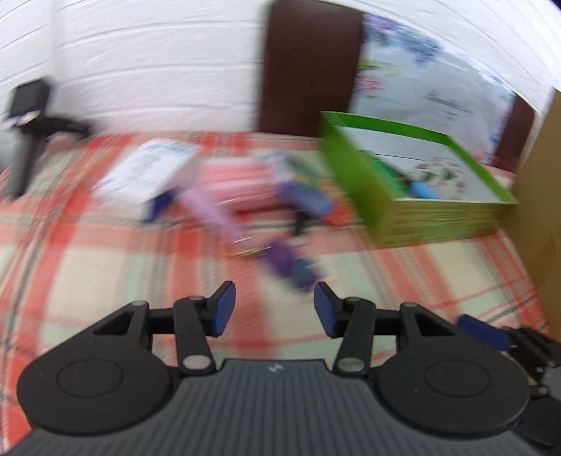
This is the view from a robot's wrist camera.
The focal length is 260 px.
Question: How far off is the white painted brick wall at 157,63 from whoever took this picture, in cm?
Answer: 33.2 cm

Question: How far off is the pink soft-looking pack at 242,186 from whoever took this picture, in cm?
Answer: 25.4 cm

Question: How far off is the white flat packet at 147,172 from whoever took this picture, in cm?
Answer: 24.5 cm

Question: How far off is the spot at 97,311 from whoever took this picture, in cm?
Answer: 16.3 cm

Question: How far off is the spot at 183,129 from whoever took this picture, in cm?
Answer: 42.0 cm

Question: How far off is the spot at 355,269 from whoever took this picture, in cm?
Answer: 23.1 cm

